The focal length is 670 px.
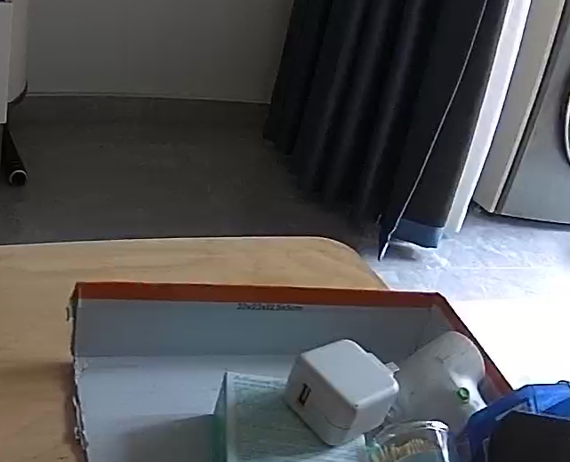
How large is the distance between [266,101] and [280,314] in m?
1.530

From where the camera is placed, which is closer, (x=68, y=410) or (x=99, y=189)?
(x=68, y=410)

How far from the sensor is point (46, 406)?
31.1 cm

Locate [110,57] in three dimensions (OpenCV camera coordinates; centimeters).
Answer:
(-41.5, -44.9, 160.1)

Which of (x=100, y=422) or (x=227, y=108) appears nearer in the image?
(x=100, y=422)

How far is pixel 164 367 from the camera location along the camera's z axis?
353 millimetres

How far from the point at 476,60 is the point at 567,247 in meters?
0.821

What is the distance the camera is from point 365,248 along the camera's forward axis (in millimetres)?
1403

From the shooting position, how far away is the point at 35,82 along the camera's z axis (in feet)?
5.075

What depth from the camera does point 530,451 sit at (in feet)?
0.473

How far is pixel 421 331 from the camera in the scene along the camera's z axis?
1.363ft

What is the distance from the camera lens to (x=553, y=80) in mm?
1613

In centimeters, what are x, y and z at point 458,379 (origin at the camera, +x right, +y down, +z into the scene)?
(9.4, 7.5, 34.2)

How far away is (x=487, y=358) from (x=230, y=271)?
0.625ft

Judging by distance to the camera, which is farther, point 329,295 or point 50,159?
point 50,159

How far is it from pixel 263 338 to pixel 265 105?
1.528 m

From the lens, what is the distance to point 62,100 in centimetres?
159.4

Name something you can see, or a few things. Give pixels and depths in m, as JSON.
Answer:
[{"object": "white charger cube", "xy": [337, 388], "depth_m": 0.287}, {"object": "orange-rimmed cardboard box", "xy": [250, 292], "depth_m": 0.365}, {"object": "white round plug", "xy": [445, 374], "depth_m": 0.341}]
